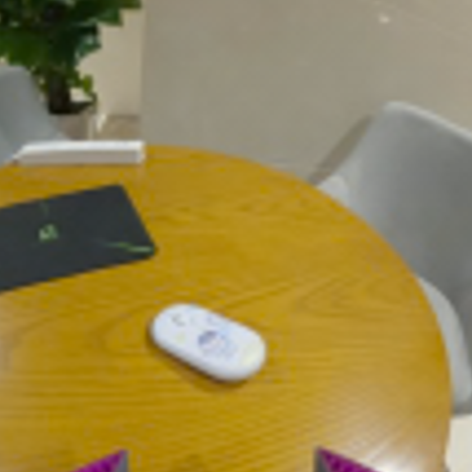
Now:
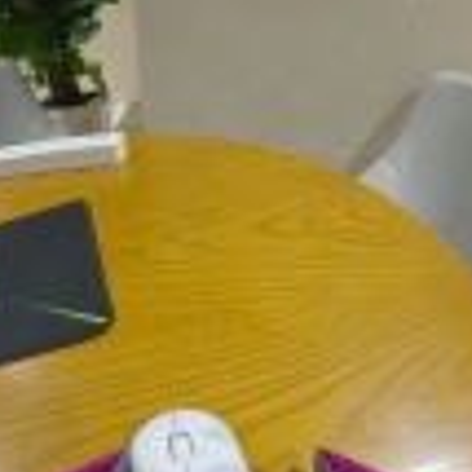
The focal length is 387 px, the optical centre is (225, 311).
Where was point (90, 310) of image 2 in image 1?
[139, 244]
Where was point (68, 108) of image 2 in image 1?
[61, 116]
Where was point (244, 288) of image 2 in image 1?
[233, 239]
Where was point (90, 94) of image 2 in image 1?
[81, 104]
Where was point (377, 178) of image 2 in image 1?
[330, 188]
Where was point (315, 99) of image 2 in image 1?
[283, 123]
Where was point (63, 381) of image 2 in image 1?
[127, 280]
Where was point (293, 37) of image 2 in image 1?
[269, 71]
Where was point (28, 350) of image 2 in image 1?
[100, 265]
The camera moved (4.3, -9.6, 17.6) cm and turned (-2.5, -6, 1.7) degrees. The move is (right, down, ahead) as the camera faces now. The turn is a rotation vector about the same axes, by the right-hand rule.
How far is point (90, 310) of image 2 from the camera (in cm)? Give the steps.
In image 1: (139, 244)
Lens distortion: too large to triangulate
Depth by eye ≈ 27.8 cm
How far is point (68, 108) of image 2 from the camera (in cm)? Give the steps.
In image 1: (61, 116)
Lens distortion: too large to triangulate
Depth by eye ≈ 151.4 cm
